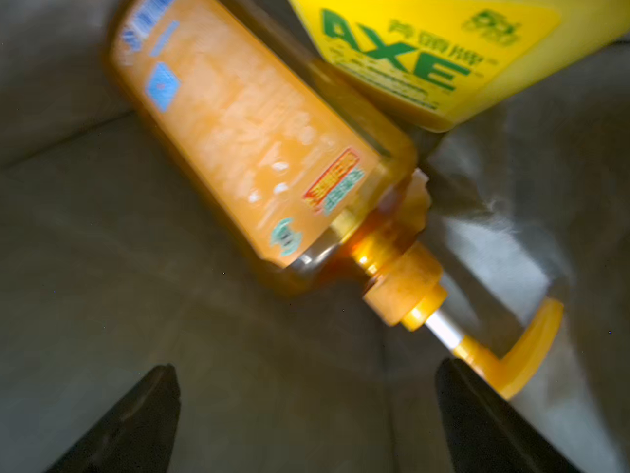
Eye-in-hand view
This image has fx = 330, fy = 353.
How much does the wrist need to advance for the fingertips to be even with the orange pump bottle at (258, 132)? No need to be exact. Answer: Roughly 66 mm
How far left or right of the fingertips is the yellow AXE pump bottle at (409, 14)? No need to be exact. Answer: Right by 23 mm
Please report the up or down distance, in the wrist camera image, between the gripper's pointing line and the orange pump bottle at (258, 132). No need to be exact. Answer: Up by 50 mm
For alignment with the orange pump bottle at (258, 132), what lateral step should the arm take? No need to be exact. Answer: Left by 21 mm
